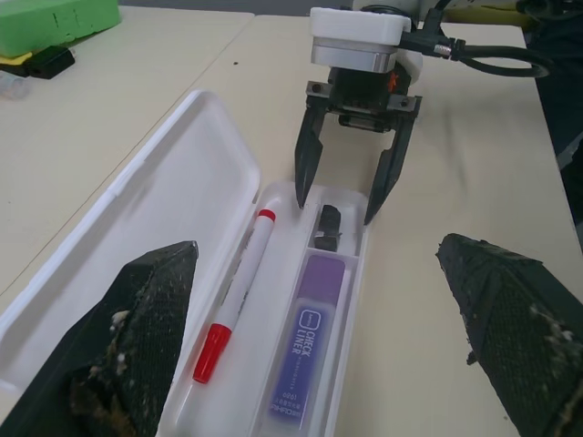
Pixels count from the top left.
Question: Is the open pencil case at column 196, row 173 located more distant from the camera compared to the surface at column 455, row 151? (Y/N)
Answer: N

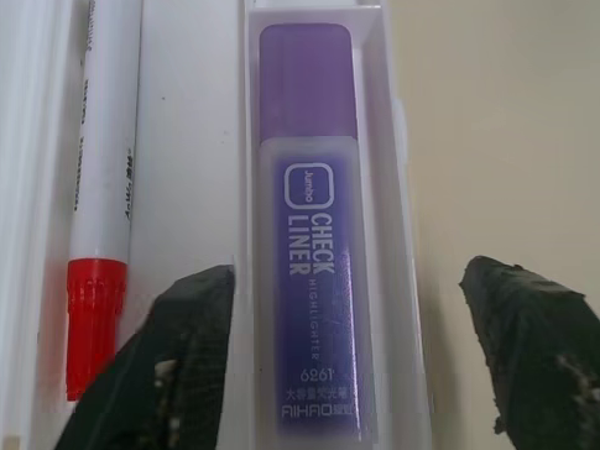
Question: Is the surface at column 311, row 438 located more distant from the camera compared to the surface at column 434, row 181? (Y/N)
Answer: N

